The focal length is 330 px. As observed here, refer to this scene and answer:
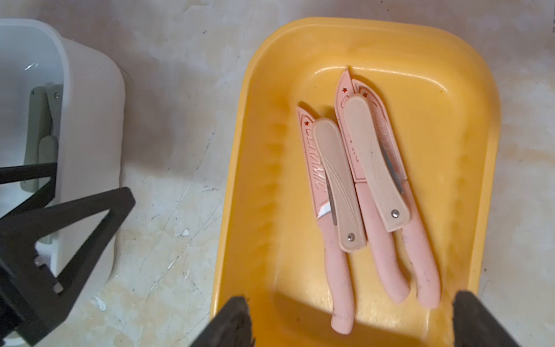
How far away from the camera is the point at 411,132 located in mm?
246

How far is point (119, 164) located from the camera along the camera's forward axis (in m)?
0.355

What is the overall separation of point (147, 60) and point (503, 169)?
0.333 metres

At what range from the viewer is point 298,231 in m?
0.291

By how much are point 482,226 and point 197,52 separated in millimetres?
277

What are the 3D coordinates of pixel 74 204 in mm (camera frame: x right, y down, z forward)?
(-126, 16, 245)

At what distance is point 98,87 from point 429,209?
0.299 meters

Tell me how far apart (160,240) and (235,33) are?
7.64 inches

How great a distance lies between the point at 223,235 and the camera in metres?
0.246

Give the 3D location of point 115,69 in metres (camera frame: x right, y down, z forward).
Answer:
(-0.149, -0.094, 0.343)

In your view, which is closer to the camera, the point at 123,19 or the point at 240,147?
the point at 240,147

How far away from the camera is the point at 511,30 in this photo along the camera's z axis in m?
0.209

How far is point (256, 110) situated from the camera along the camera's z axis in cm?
24.1

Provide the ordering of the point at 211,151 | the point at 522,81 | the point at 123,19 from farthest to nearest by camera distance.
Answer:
the point at 123,19 → the point at 211,151 → the point at 522,81

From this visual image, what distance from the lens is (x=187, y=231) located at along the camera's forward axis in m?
0.336

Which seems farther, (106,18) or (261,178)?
(106,18)

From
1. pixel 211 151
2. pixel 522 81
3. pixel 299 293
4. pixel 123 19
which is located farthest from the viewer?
pixel 123 19

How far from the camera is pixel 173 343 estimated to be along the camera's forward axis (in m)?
0.347

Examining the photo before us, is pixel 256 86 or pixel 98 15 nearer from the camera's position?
pixel 256 86

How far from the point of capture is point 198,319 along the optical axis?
33.6 centimetres

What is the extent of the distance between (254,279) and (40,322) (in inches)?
4.99

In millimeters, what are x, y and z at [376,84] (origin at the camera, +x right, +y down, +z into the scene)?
(81, -68, 254)

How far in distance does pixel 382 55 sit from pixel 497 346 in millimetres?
208
